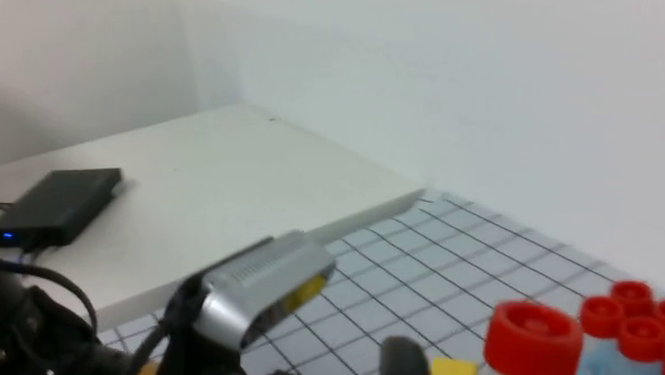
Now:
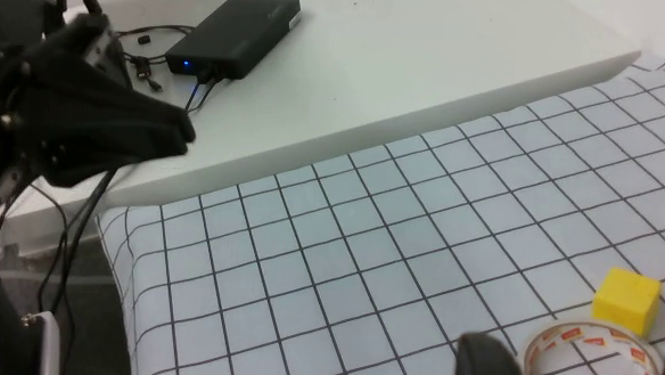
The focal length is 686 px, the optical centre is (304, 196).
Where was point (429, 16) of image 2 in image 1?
[246, 175]
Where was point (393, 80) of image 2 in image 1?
[220, 231]
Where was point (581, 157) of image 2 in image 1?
[394, 276]
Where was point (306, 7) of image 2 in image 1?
[129, 176]
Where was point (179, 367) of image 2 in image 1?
out of view
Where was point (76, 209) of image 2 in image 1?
out of view
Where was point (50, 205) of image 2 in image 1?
out of view
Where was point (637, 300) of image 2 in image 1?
out of view
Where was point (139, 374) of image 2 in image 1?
out of view
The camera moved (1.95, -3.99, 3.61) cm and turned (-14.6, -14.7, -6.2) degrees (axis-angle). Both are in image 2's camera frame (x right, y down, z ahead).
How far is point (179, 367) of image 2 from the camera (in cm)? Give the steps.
In image 1: out of view, so can't triangulate
Depth by eye ≈ 50.4 cm
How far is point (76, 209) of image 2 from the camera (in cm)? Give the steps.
In image 1: out of view, so can't triangulate
Depth by eye ≈ 72.5 cm
